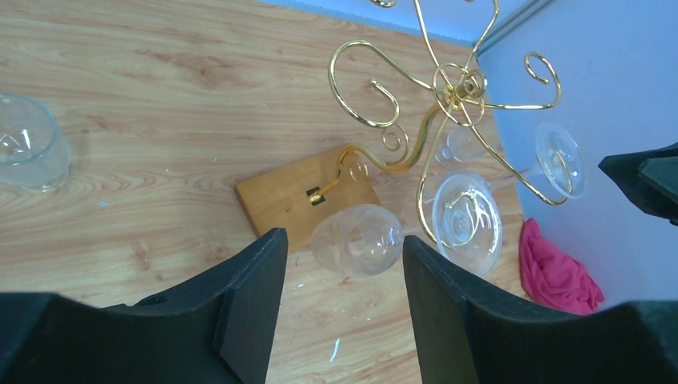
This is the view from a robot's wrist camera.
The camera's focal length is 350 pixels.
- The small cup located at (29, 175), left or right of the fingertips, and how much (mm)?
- Left by 311 millimeters
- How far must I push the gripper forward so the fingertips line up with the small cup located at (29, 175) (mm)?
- 141 millimeters
